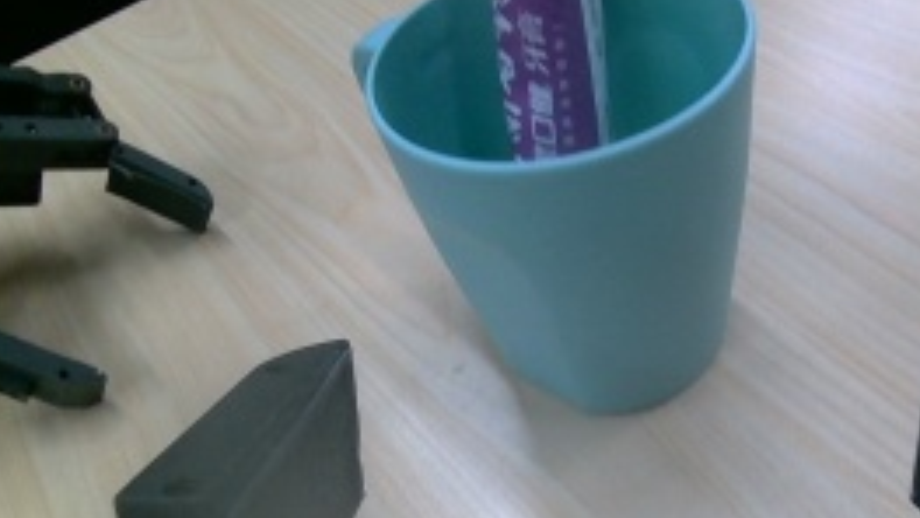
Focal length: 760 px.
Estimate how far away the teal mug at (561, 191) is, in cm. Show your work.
Physical size ~ 7.6 cm
Edge pixels: (438, 250), (750, 101)
Size in pixels = sqrt((750 - 438)**2 + (250 - 101)**2) = 346 px
Depth = focal length * physical size / size in pixels = 760 * 7.6 / 346 = 16.7 cm
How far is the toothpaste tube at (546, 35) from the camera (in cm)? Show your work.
Physical size ~ 2.4 cm
Edge pixels: (498, 39), (599, 31)
Size in pixels = sqrt((599 - 498)**2 + (39 - 31)**2) = 101 px
Depth = focal length * physical size / size in pixels = 760 * 2.4 / 101 = 18.1 cm
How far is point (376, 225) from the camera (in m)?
0.295
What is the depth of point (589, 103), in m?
0.180
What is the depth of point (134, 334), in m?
0.284
